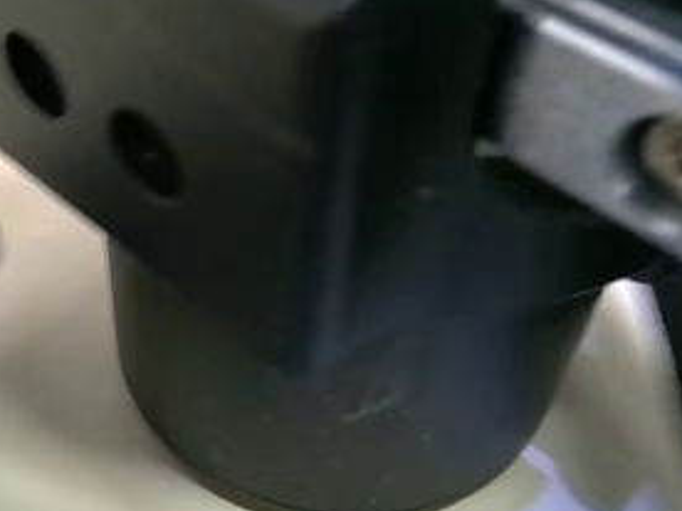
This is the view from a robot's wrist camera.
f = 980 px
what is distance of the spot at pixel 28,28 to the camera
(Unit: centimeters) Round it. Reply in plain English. In camera coordinates, the spot at pixel 28,28 has a depth of 6 cm.
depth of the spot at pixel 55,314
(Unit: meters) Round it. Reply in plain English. From where the picture was taken, the spot at pixel 55,314 is about 0.10 m away.
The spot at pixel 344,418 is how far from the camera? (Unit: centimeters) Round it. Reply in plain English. From the viewpoint of this photo, the spot at pixel 344,418 is 8 cm away.
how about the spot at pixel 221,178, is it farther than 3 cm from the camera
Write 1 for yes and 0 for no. 1
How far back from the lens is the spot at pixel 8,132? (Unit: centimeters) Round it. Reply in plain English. Seen from the camera, the spot at pixel 8,132 lies at a depth of 6 cm.
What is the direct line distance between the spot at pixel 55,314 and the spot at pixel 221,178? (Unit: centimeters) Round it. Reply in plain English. Between the spot at pixel 55,314 and the spot at pixel 221,178, the distance is 6 cm.
